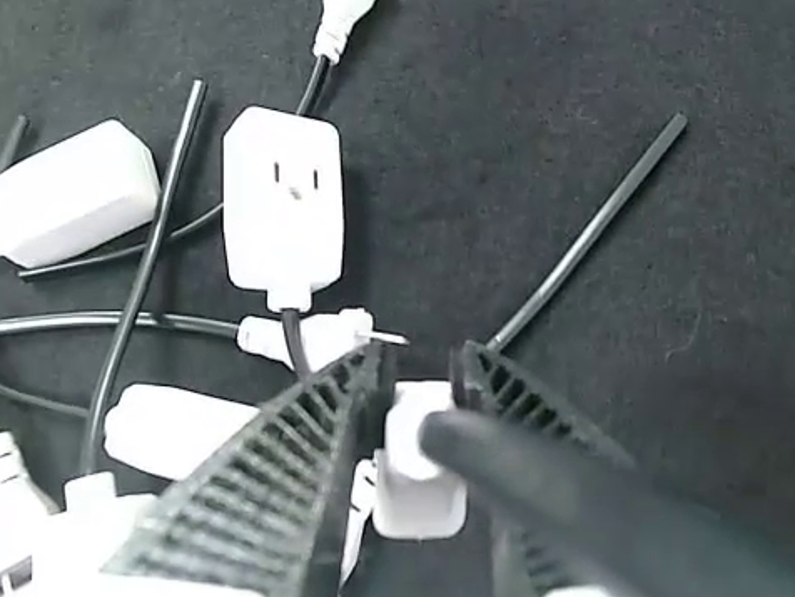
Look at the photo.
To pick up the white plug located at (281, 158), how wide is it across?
0.033 m, roughly.
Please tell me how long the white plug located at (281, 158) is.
Estimated 0.056 m.
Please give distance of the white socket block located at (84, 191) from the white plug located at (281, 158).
approx 0.062 m
